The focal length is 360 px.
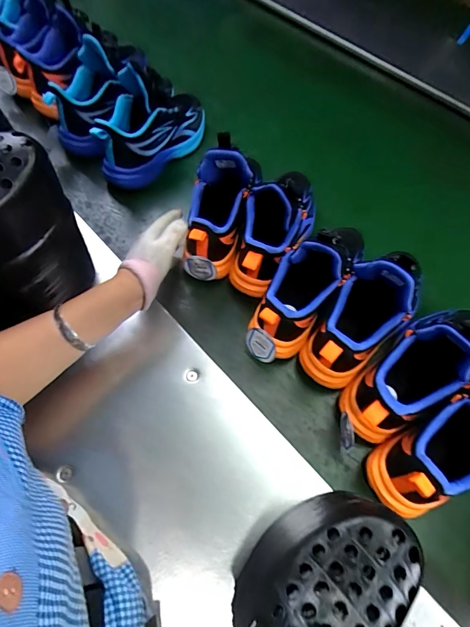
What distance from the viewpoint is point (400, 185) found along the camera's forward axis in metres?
1.161

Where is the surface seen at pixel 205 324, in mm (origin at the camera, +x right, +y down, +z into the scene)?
(-43, 16, 519)

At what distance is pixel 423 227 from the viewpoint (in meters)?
1.247

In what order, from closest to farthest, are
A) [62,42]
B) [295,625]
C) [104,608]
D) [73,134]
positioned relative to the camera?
[295,625], [104,608], [73,134], [62,42]

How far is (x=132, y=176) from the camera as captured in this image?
621mm

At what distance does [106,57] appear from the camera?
605 millimetres

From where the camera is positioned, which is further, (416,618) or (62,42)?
(62,42)

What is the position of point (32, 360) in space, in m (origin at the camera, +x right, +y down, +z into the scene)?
(-0.221, 0.051, 0.394)

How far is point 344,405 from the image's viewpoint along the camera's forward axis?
43.7 centimetres

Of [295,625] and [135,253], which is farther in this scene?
[135,253]

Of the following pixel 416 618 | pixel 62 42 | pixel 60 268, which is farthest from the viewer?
pixel 62 42

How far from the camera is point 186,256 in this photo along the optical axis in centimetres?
52.9

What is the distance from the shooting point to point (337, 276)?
1.406ft

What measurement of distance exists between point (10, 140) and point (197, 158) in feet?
1.221

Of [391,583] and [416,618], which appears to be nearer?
[391,583]

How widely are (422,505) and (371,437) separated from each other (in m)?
0.081

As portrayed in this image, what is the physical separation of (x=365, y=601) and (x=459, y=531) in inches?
9.59

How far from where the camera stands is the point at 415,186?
1.123m

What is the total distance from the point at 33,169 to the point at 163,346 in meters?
0.254

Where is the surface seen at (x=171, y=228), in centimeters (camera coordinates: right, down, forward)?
(-8.0, -10.6, 45.4)

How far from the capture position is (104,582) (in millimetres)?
313

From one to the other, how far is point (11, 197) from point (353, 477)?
478 mm
